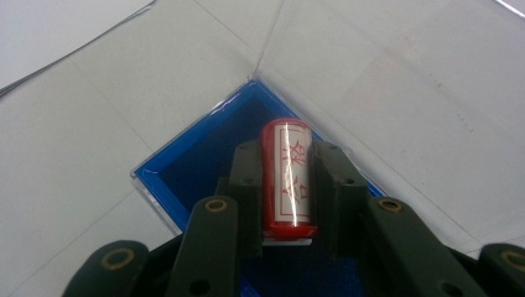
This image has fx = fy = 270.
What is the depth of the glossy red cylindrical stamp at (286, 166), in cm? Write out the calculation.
Actual size ≈ 4.3 cm
Endpoints: (285, 119), (289, 240)
Size in the image = √((289 - 285)² + (240 - 119)²) = 121 px
Distance = focal length × actual size / size in the image = 270 × 4.3 / 121 = 9.6 cm
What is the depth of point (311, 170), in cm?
9.5
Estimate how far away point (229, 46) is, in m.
0.181
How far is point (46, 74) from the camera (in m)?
0.166
